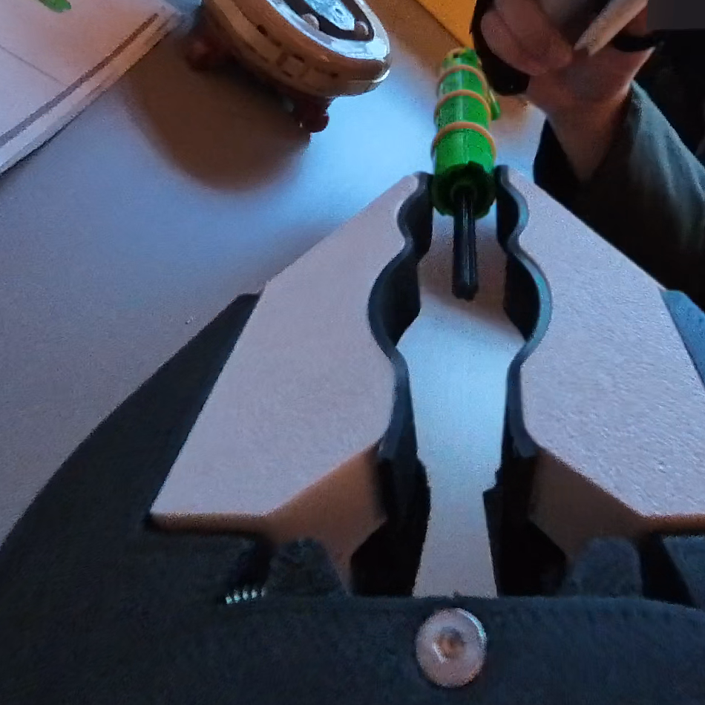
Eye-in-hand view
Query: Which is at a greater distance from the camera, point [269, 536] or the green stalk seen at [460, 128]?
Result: The green stalk seen at [460, 128].
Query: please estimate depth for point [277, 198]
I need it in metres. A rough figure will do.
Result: Approximately 0.27 metres.
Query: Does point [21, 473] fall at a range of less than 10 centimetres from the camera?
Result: No.
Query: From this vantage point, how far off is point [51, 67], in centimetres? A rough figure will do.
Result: Approximately 23 centimetres.
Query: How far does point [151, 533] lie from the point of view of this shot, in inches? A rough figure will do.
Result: Approximately 3 inches.
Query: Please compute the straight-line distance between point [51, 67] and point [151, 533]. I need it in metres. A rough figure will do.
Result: Approximately 0.22 metres.
